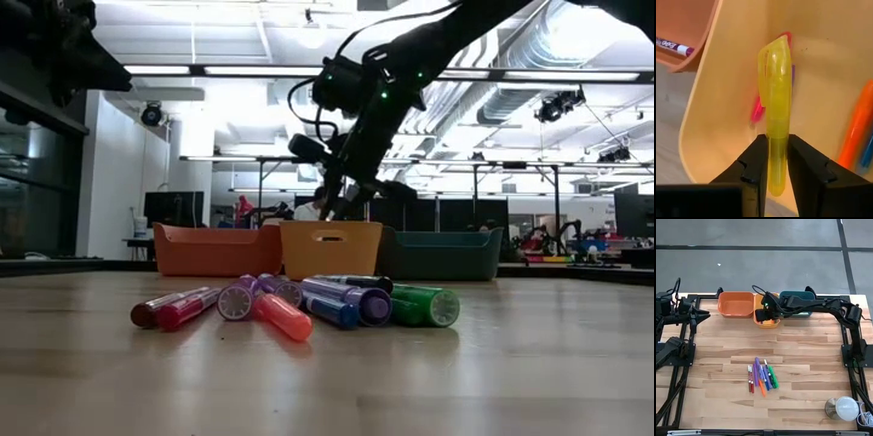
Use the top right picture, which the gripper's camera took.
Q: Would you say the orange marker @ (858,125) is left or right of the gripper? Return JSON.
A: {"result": "right"}
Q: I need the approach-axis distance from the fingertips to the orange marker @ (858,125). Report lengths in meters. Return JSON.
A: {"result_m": 0.046}
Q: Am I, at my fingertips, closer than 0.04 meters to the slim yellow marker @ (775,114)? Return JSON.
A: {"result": true}
